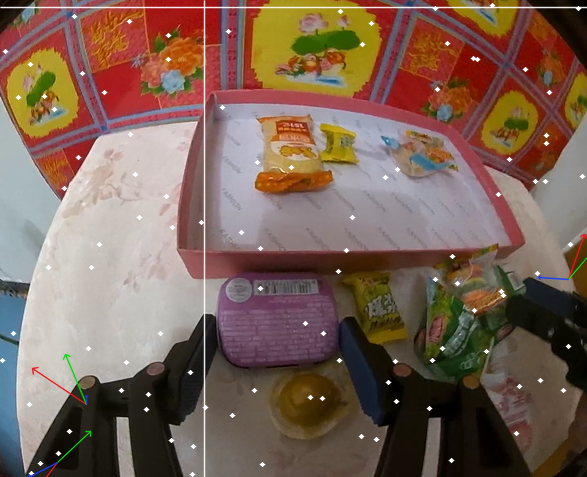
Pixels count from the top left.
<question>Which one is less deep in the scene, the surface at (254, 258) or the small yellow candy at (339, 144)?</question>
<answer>The surface at (254, 258).</answer>
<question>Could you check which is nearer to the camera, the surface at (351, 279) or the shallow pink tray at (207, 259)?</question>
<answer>The shallow pink tray at (207, 259).</answer>
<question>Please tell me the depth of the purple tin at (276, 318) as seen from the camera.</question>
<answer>10.8 cm.</answer>
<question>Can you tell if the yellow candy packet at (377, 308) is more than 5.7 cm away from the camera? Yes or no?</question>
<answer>Yes.</answer>
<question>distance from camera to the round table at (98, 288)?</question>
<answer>11.5 cm.</answer>
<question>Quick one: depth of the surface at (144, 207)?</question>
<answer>15.3 cm.</answer>
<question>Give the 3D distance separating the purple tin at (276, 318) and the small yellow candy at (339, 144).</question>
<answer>14.9 cm.</answer>
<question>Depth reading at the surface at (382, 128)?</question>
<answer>24.8 cm.</answer>
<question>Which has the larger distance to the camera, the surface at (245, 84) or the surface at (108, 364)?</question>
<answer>The surface at (245, 84).</answer>
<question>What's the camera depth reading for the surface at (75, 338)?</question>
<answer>9.5 cm.</answer>
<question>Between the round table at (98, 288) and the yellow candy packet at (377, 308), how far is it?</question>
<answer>16.4 cm.</answer>
